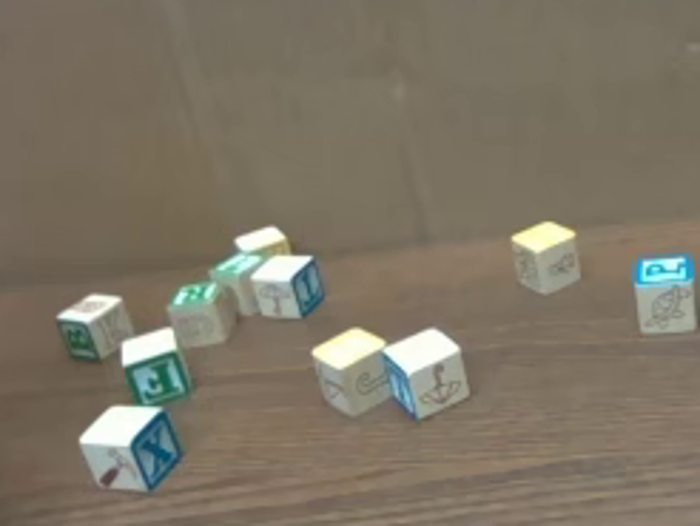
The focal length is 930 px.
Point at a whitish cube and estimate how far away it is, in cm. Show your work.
Position in the image: (95, 322)
Opposite edges: (62, 338), (130, 316)
Size in the image = sqrt((130 - 62)**2 + (338 - 316)**2) = 71 px
Physical size ~ 4.4 cm
Depth = focal length * physical size / size in the image = 930 * 4.4 / 71 = 57.6 cm
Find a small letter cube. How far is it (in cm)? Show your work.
Position in the image: (348, 362)
Opposite edges: (337, 336), (372, 405)
Size in the image = sqrt((372 - 337)**2 + (405 - 336)**2) = 77 px
Physical size ~ 3.9 cm
Depth = focal length * physical size / size in the image = 930 * 3.9 / 77 = 47.1 cm
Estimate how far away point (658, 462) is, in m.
0.397
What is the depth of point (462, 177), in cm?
63.6
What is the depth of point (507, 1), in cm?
57.7
